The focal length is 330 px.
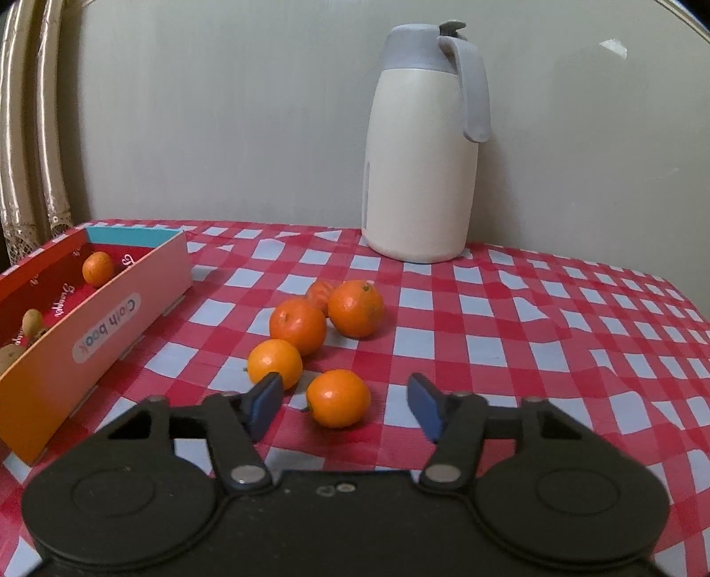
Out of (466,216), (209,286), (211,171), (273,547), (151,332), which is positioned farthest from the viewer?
(211,171)

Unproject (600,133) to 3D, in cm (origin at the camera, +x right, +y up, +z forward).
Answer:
(37.2, 24.6, 33.1)

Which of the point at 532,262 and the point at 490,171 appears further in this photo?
the point at 490,171

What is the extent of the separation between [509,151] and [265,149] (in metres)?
0.352

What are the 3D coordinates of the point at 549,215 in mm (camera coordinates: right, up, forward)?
(300, 126, 414)

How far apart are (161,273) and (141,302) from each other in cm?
3.3

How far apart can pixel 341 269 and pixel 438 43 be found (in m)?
0.254

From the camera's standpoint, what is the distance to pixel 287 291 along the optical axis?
0.294 m

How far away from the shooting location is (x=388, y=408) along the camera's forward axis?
0.185 meters

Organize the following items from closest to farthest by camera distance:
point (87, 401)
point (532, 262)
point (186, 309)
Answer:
point (87, 401) < point (186, 309) < point (532, 262)

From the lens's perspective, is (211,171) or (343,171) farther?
(211,171)

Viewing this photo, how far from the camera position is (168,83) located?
405 millimetres

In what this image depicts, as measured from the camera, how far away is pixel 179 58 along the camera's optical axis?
38.1 cm

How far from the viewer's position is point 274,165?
45.8cm

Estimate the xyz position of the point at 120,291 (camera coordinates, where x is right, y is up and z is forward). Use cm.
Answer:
(-16.1, 0.7, 19.7)

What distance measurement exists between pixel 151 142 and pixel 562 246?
70.7 cm

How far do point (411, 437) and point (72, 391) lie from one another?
8.37 inches

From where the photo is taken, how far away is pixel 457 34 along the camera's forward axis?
0.771 ft

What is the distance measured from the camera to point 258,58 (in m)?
0.375

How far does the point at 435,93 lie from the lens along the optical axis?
0.857 ft

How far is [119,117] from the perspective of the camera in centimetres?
44.4

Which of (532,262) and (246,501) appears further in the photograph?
(532,262)

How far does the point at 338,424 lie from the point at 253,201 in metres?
0.422
